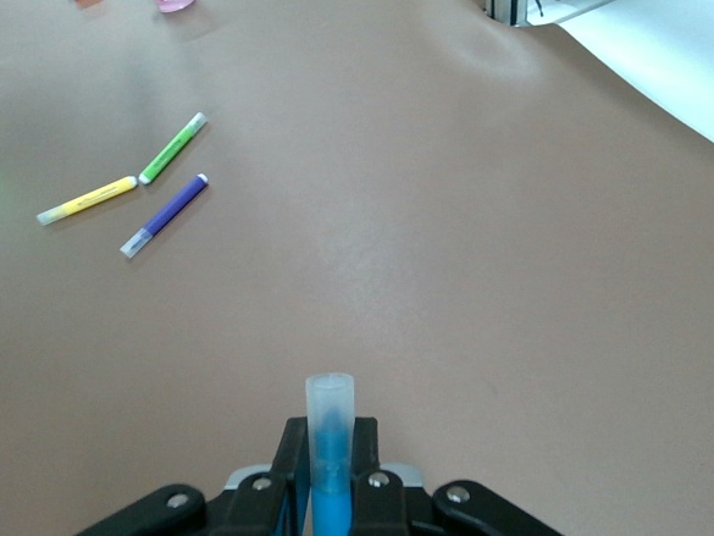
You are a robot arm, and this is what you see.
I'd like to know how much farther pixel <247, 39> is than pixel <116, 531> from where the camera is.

0.691 meters.

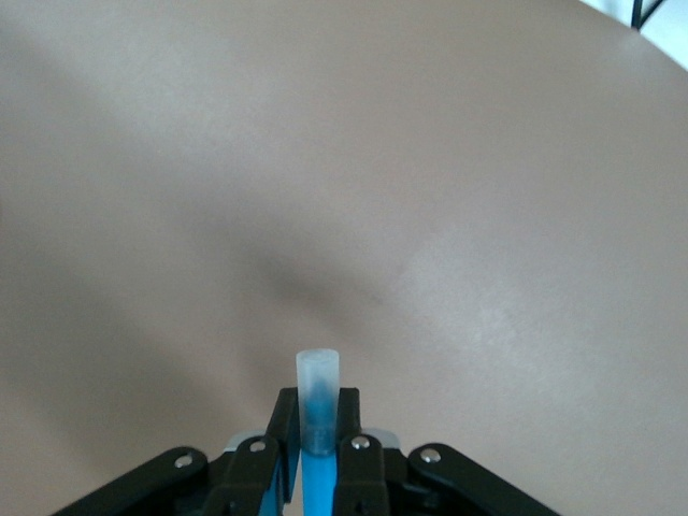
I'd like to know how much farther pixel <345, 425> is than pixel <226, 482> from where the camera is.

0.035 meters.

